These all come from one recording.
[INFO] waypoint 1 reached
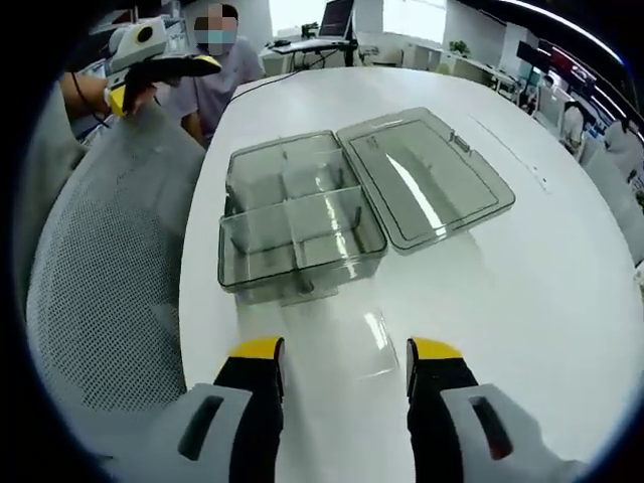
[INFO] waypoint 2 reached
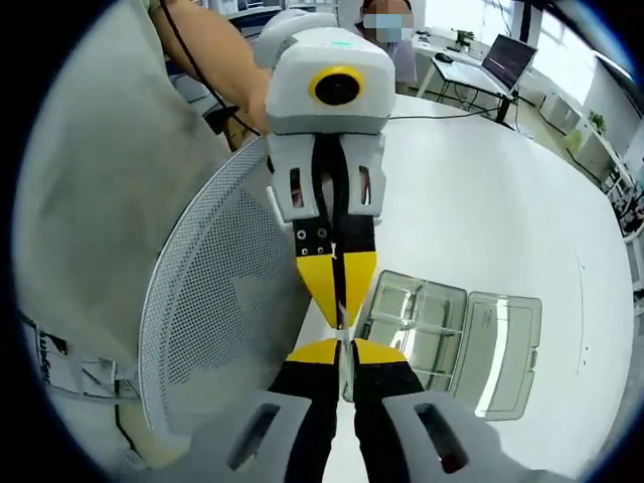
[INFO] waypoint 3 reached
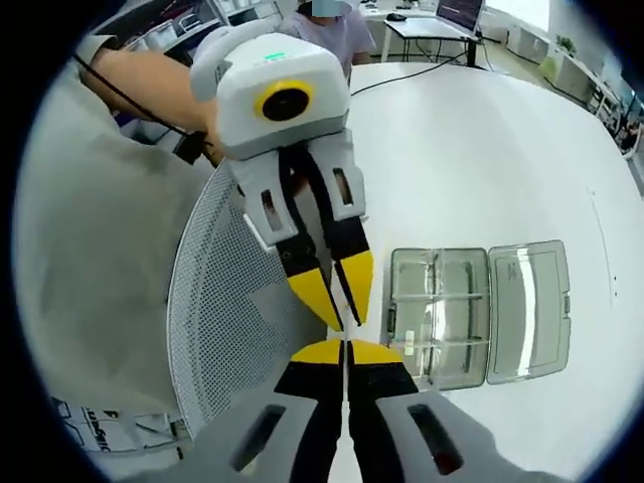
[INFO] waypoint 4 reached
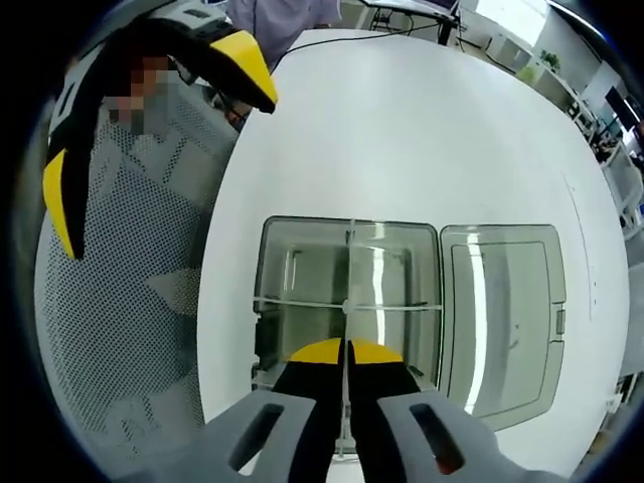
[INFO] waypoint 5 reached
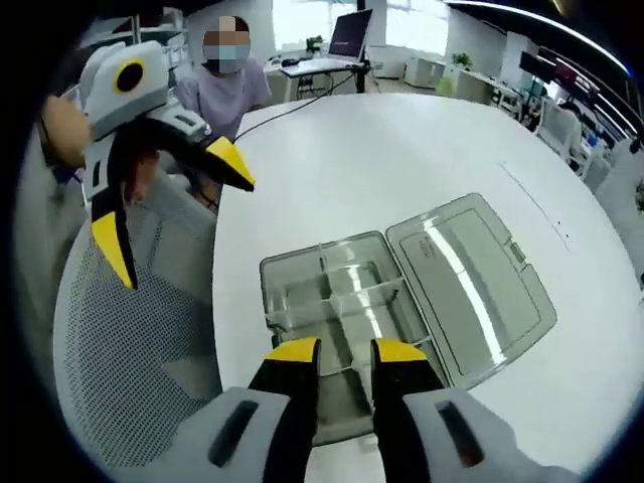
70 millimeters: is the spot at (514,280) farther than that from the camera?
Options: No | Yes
Yes
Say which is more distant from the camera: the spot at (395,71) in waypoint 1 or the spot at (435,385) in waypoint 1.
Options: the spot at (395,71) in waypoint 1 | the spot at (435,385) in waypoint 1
the spot at (395,71) in waypoint 1
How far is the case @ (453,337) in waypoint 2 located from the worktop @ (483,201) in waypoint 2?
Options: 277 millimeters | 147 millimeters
277 millimeters
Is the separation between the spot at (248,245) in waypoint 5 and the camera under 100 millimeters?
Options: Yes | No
No
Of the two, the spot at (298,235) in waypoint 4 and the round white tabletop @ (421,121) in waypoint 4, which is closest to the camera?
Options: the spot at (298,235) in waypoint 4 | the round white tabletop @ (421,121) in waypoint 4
the spot at (298,235) in waypoint 4
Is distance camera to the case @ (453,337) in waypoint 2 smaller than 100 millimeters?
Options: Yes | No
No
